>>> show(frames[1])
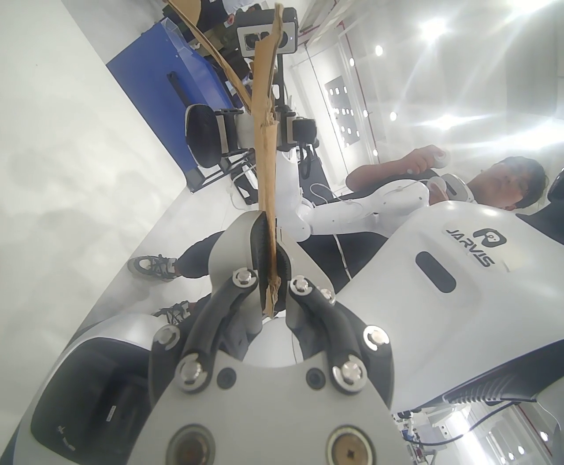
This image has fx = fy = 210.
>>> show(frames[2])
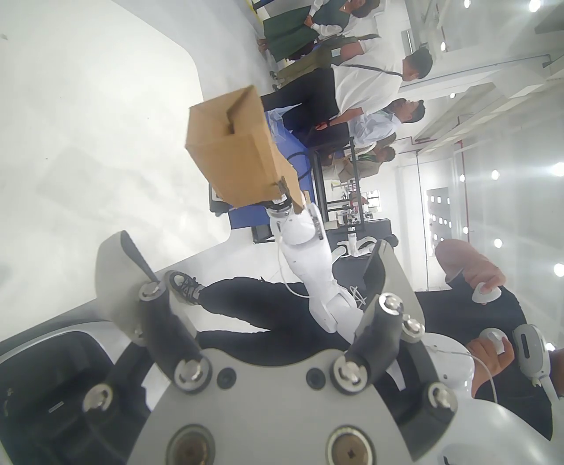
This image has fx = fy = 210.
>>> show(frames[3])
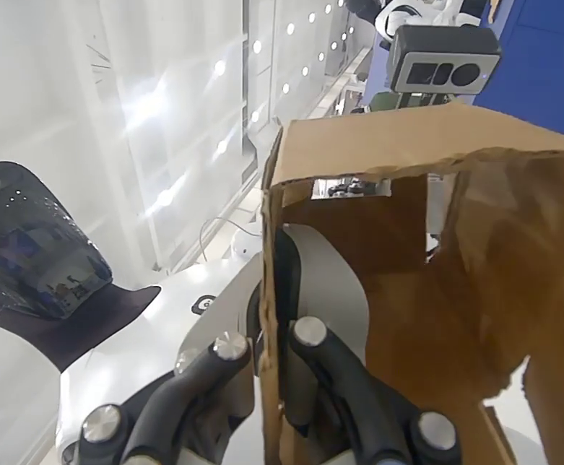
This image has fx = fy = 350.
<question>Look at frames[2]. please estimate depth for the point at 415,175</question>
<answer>5867 millimeters</answer>
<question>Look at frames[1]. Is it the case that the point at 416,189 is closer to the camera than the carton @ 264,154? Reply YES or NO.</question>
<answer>NO</answer>
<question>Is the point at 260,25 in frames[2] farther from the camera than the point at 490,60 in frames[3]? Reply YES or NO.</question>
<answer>YES</answer>
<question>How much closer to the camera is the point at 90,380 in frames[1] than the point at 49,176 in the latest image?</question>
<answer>2756 millimeters</answer>
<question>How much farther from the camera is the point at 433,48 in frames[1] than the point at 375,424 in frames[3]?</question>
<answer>3743 millimeters</answer>
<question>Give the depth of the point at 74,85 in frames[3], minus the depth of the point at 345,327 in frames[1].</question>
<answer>3248 millimeters</answer>
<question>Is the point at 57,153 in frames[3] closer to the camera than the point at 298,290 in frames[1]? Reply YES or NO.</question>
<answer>NO</answer>
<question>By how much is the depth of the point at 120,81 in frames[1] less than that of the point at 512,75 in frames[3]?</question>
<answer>492 millimeters</answer>
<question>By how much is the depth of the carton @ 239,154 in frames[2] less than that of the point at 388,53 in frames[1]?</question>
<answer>4470 millimeters</answer>
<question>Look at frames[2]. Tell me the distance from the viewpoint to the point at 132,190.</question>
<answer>420 millimeters</answer>
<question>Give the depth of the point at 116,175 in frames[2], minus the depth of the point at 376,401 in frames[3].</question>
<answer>327 millimeters</answer>
